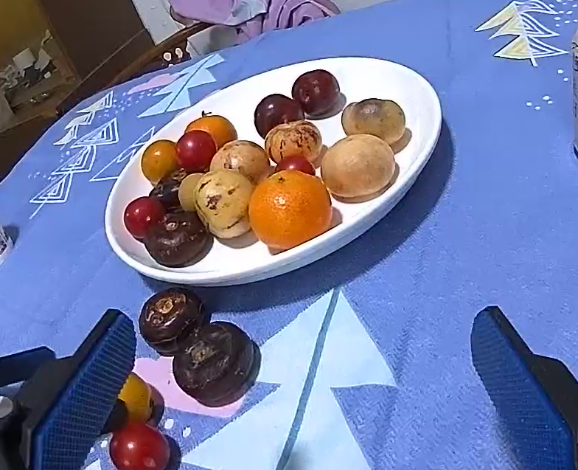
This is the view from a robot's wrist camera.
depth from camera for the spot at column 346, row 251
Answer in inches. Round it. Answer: 10 inches from the camera.
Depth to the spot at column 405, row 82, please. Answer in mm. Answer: The depth is 325 millimetres.
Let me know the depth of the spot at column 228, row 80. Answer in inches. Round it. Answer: It's about 20 inches away.
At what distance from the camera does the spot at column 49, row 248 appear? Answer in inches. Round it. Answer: The camera is 16 inches from the spot at column 49, row 248.
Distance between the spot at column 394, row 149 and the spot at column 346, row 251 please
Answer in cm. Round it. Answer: Around 9 centimetres.
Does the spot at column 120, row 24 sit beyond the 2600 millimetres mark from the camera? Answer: no
